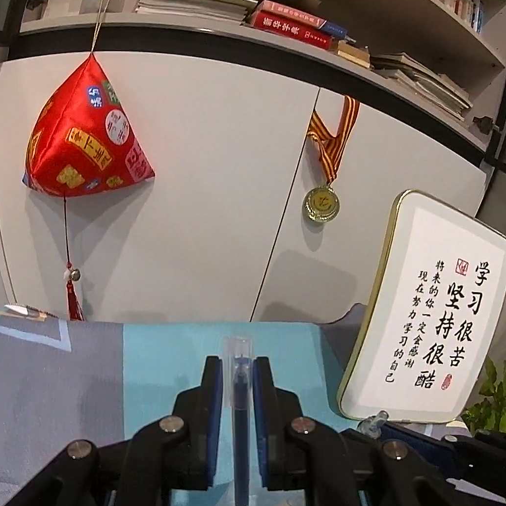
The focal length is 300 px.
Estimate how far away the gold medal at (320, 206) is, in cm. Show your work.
Real span ≈ 6.5 cm
Edge pixels: (311, 189), (328, 222)
Span in pixels = √((328 - 311)² + (222 - 189)²) = 37 px
Depth = focal length × real span / span in pixels = 300 × 6.5 / 37 = 52.7 cm
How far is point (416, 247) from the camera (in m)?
0.252
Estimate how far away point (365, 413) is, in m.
0.283
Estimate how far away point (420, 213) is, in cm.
24.6
